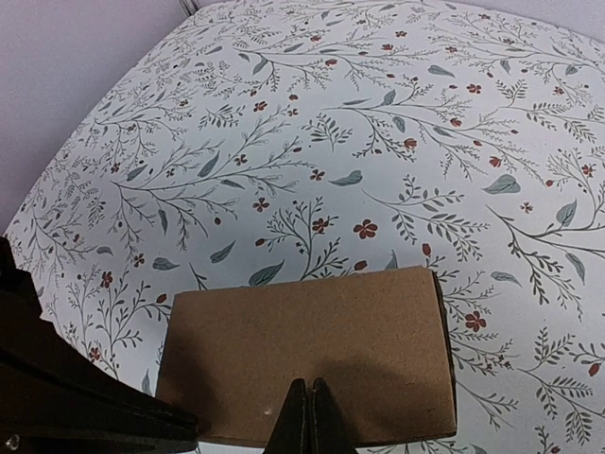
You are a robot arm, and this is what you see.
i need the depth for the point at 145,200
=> About 32.1 centimeters
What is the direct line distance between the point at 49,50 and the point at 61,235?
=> About 38.0 centimeters
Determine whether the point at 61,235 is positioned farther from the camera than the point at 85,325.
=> Yes
